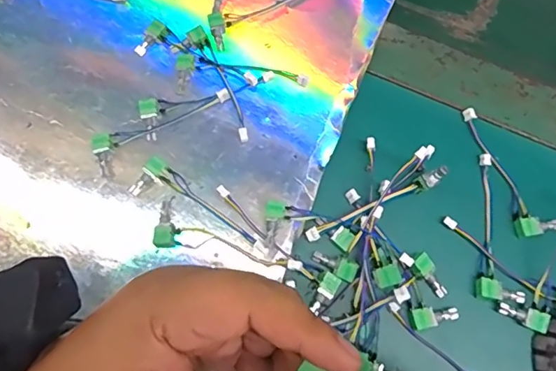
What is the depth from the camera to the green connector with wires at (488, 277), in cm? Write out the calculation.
Opposite edges: (489, 154), (489, 299)
True size across the view ≈ 9.3 cm
Size in pixels = 299 - 154 = 145 px
Focal length ≈ 480 px
Depth = focal length · true size / size in pixels = 480 · 9.3 / 145 = 30.8 cm
